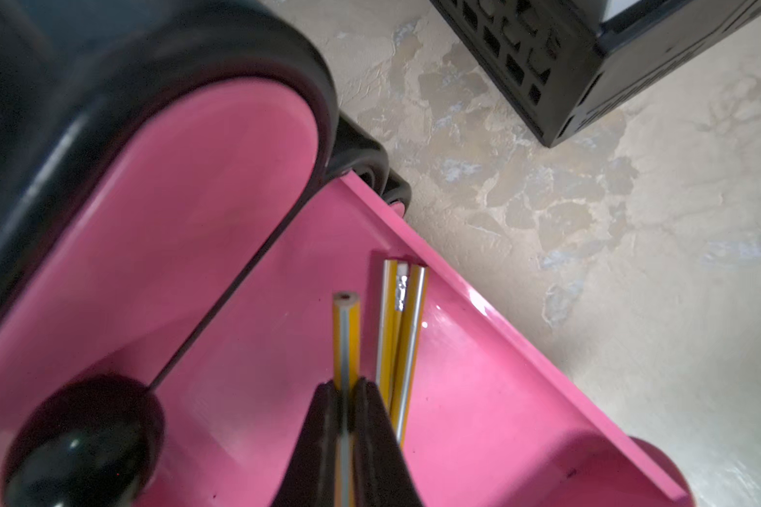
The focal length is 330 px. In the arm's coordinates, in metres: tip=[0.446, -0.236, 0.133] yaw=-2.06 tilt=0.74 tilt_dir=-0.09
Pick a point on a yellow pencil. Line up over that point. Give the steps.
Yellow pencil: pixel (344, 335)
Going straight down, the gripper lands at: (352, 400)
Error right in the image ~ 0.005 m (measured in the arm's xy plane; from this camera angle, the point appears left of the landing spot)
Error up in the image ~ 0.020 m
Image right, in the arm's axes = (cos(yaw), sin(yaw)) = (cos(-2.06), sin(-2.06)) = (-0.470, -0.883)
Image up, in the arm's axes = (-sin(yaw), cos(yaw)) = (0.883, -0.470)
Move = error right * image right + error up * image up = 0.005 * (-0.470, -0.883) + 0.020 * (0.883, -0.470) = (0.015, -0.014) m
Target = tip + move = (0.446, -0.236) + (0.015, -0.014) = (0.461, -0.250) m
Distance to move = sqrt(0.015**2 + (-0.014)**2) = 0.021 m
Lined up before moving (within 0.02 m)? 0.021 >= 0.02, so no
